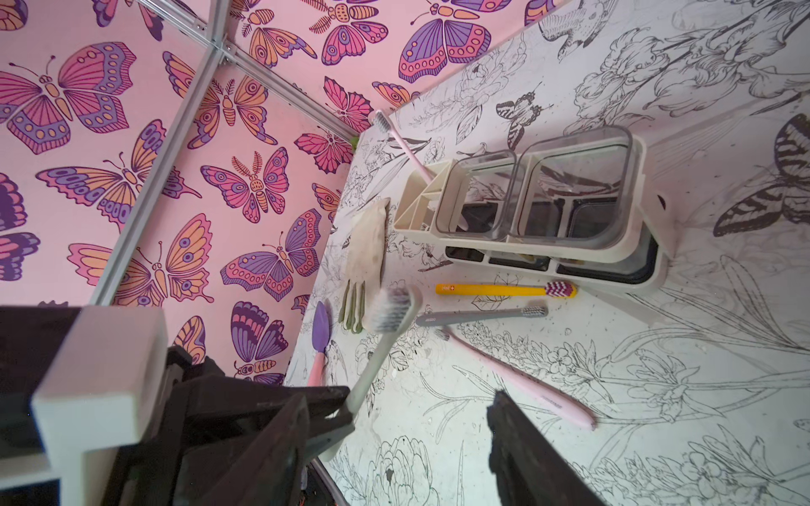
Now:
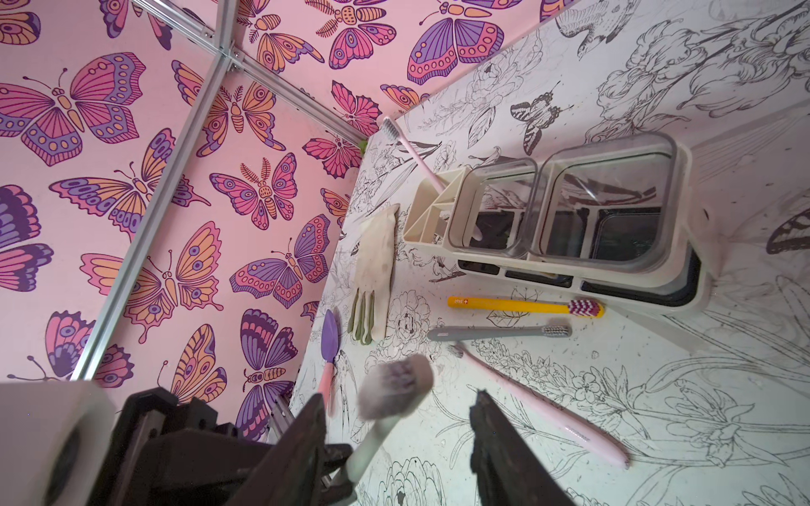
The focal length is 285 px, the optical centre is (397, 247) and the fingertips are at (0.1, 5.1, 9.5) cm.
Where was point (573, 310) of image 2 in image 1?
[548, 291]
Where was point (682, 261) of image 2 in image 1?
[637, 238]
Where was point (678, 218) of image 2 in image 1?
[633, 200]
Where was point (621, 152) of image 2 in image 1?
[589, 144]
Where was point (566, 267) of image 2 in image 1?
[541, 247]
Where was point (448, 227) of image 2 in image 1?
[435, 215]
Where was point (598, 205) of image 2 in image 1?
[573, 196]
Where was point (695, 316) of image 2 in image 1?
[653, 293]
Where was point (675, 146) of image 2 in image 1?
[631, 137]
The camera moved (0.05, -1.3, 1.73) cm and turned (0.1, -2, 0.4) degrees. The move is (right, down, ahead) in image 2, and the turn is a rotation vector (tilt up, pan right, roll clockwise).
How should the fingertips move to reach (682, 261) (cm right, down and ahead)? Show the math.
Match in image 1: (637, 238)
Lens distortion: small
Corrected for the turn = (637, 238) rotated by (-0.1, 2, -0.4) degrees = (654, 236)
Shift in x = 654 − 682 = -28 px
Pixels from centre = 654 − 397 = 257 px
Depth = (focal length × move right − pixels from centre × move ahead) ÷ shift = (285 × 0.05 − 257 × 1.73) ÷ (-28) = (14.25 − 444.61) ÷ (-28) = -430.36 ÷ (-28) = 15.4 cm
Right of the camera = (x − centre x) × depth ÷ focal length = (682 − 397) × 15.4 ÷ 285 = 15.4 cm
Down from the camera = (y − centre y) × depth ÷ focal length = (261 − 247) × 15.4 ÷ 285 = 0.8 cm
Offset = (right, down, depth) − fingertips = (15.4, 0.8, 15.4) − (0.1, 5.1, 9.5) = (15.3, -4.3, 5.9) cm
Would closing now pinch that exact spot? no
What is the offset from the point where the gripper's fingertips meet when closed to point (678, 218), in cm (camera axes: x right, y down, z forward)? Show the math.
Match in image 1: (633, 200)
Lens distortion: small
Corrected for the turn = (633, 200) rotated by (-0.1, 2, -0.4) degrees = (650, 197)
Shift in x = 650 − 678 = -28 px
Pixels from centre = 650 − 397 = 253 px
Depth = (focal length × move right − pixels from centre × move ahead) ÷ shift = (285 × 0.05 − 253 × 1.73) ÷ (-28) = (14.25 − 437.69) ÷ (-28) = -423.44 ÷ (-28) = 15.1 cm
Right of the camera = (x − centre x) × depth ÷ focal length = (678 − 397) × 15.1 ÷ 285 = 14.9 cm
Down from the camera = (y − centre y) × depth ÷ focal length = (218 − 247) × 15.1 ÷ 285 = -1.5 cm
Offset = (right, down, depth) − fingertips = (14.9, -1.5, 15.1) − (0.1, 5.1, 9.5) = (14.8, -6.6, 5.6) cm
Would closing now pinch that exact spot? no
